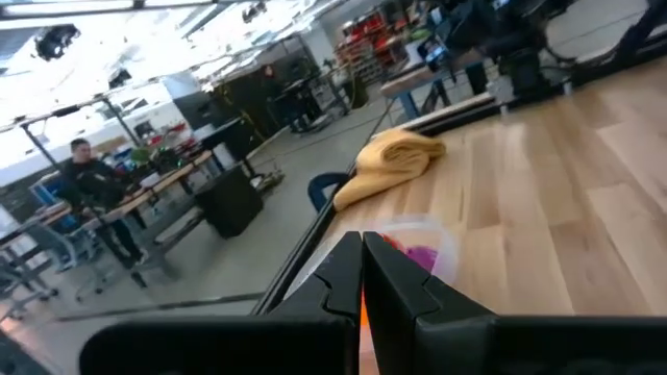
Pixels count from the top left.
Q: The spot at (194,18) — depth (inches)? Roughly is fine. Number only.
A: 187
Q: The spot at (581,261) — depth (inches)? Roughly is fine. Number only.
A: 11
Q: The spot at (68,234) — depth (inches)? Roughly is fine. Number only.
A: 146
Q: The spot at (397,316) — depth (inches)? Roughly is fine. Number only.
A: 3
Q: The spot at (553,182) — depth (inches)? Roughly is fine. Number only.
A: 15
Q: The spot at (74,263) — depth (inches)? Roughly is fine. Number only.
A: 152
